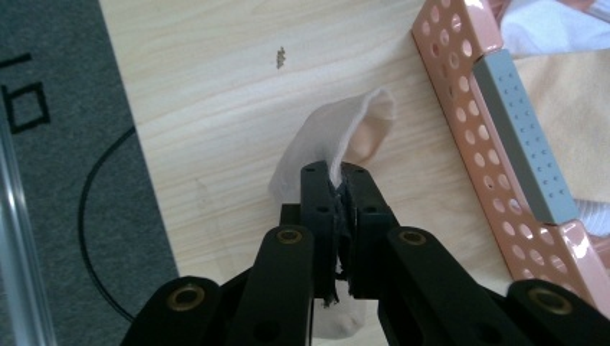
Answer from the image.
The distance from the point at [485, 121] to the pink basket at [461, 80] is 28 mm.
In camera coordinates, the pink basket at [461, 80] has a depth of 180 mm.
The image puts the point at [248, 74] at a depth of 221 mm.
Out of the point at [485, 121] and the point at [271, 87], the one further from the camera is the point at [271, 87].
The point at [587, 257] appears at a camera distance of 129 mm.
